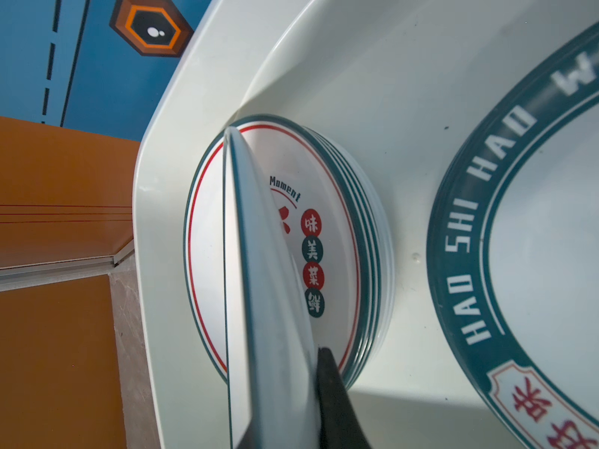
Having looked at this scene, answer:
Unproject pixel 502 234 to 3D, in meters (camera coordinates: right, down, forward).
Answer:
(0.096, 0.004, 0.118)

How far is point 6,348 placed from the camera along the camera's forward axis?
572 mm

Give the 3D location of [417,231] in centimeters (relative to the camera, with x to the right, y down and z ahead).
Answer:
(7.4, 0.4, 15.9)

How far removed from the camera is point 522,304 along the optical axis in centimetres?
11.6

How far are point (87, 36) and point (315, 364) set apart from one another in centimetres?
22.4

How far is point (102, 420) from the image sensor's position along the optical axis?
2.079 feet

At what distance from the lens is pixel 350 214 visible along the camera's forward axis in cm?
13.6

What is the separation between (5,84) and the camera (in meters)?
0.179

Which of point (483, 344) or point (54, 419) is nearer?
point (483, 344)

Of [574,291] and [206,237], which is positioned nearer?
[574,291]

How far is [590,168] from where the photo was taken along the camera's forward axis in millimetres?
100

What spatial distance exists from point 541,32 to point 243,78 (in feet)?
0.567

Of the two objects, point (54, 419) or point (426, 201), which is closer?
point (426, 201)

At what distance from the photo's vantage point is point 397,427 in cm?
17.4

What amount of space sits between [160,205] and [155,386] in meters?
0.158

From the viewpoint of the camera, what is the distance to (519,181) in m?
0.112

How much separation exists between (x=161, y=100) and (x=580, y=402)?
0.291m
